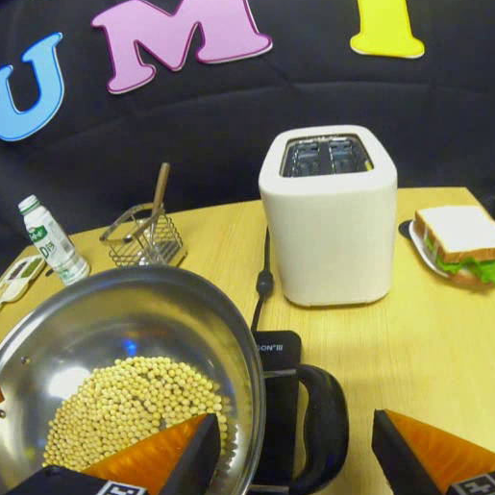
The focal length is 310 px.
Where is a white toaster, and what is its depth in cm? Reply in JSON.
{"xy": [309, 178], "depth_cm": 24.7}
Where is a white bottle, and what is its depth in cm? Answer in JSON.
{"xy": [48, 237], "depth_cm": 40.2}
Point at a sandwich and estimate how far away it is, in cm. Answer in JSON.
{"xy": [476, 255], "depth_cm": 30.1}
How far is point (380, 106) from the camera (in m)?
0.542
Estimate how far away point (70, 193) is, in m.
0.661
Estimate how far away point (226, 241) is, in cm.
48.1
